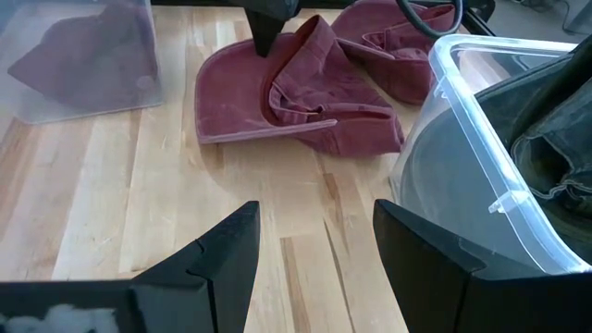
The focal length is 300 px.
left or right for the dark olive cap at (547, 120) Right.
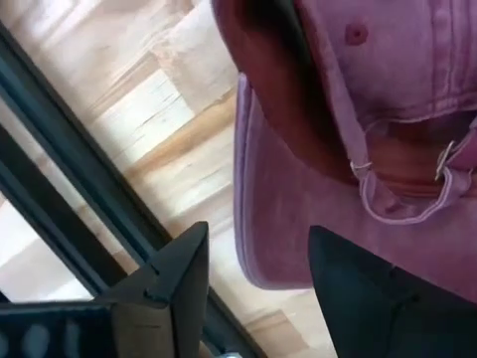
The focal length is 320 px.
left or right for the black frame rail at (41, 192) Left.
